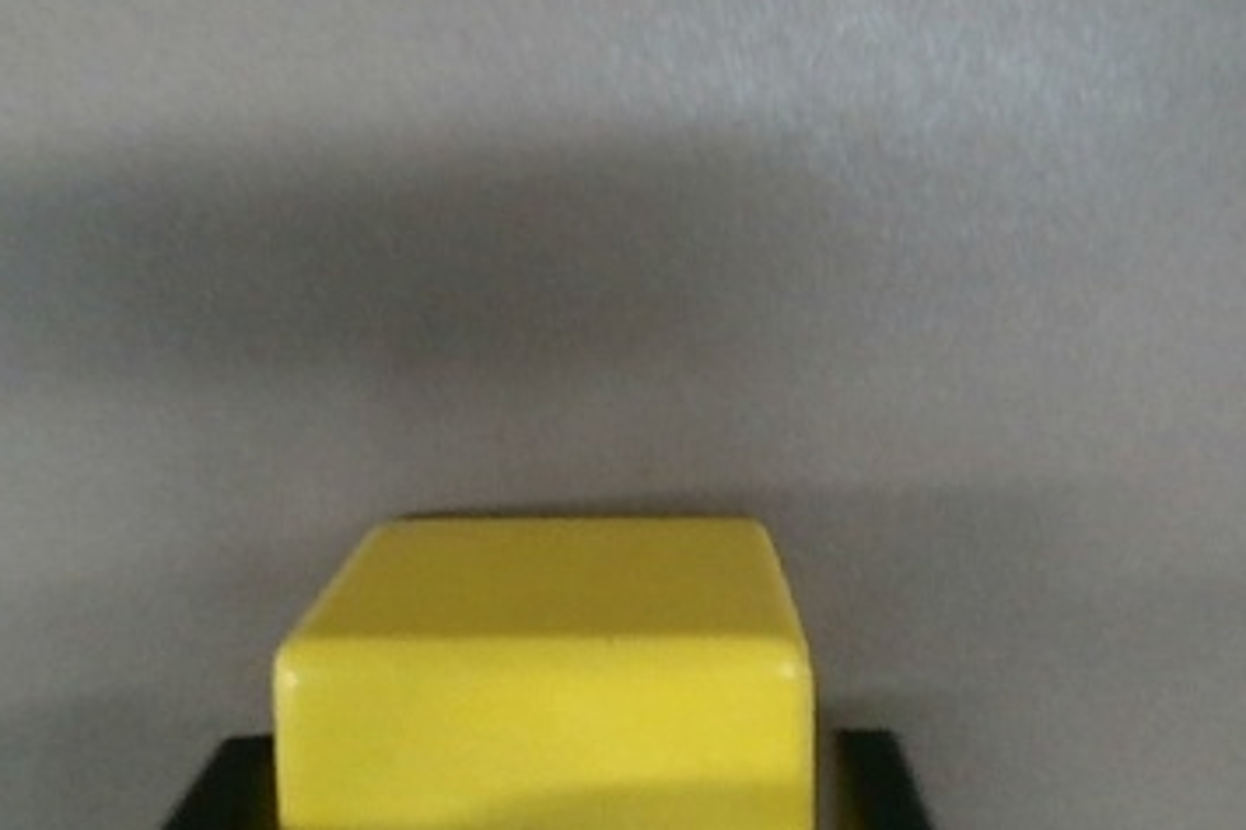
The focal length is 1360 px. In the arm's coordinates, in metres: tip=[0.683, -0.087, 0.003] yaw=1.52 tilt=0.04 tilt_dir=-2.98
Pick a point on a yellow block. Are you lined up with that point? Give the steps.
Yellow block: at (544, 821)
Spot straight below the gripper: (560, 789)
Offset right in the image ≈ 0.001 m
Offset up in the image ≈ 0.015 m, after correcting for the viewing angle (in raw pixels, the point is below the landing spot)
Image right, in the arm's axes = (cos(yaw), sin(yaw)) = (cos(1.52), sin(1.52)) = (0.051, 0.999)
Image up, in the arm's axes = (-sin(yaw), cos(yaw)) = (-0.999, 0.051)
Move = offset right × image right + offset up × image up = 0.001 × (0.051, 0.999) + 0.015 × (-0.999, 0.051) = (-0.015, 0.002) m
New position = tip + move = (0.683, -0.087) + (-0.015, 0.002) = (0.668, -0.085) m
Length of the move = √((-0.015)² + 0.002²) = 0.015 m
Lined up (within 0.02 m)? 0.015 < 0.02, so yes
